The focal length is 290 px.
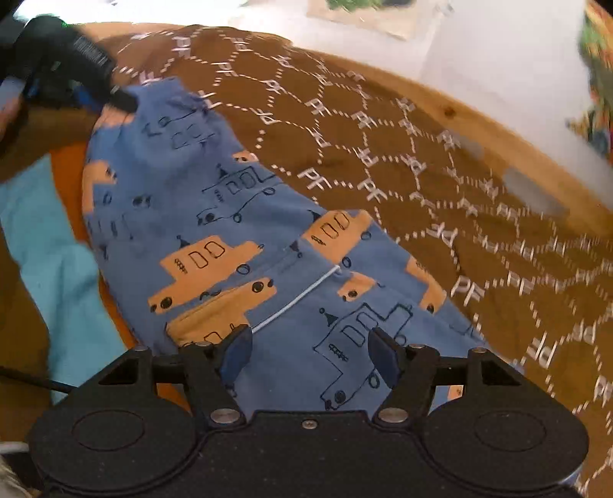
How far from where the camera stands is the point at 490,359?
77 mm

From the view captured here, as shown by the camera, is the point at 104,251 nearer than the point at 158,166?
Yes

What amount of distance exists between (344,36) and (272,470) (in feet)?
2.335

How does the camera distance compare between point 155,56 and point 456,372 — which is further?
point 155,56

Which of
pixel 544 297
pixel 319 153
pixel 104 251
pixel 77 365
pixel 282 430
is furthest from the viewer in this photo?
pixel 319 153

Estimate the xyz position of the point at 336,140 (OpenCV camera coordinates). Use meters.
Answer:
(0.035, -0.169, 0.365)

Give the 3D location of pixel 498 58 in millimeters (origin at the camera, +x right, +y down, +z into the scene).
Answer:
(365, -400, 355)

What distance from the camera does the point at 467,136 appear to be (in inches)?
16.13

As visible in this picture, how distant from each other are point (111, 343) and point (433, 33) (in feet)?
2.243

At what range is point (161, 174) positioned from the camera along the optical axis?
22.1 centimetres

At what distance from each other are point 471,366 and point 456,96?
22.22 inches

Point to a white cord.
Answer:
[294,302]

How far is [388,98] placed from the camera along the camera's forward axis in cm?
43.3

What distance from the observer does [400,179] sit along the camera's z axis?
36.5 centimetres

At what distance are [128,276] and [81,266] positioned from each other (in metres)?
0.036

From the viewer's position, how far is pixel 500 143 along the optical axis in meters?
0.383

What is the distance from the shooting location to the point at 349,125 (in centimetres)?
38.9

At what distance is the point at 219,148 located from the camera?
25.8 cm
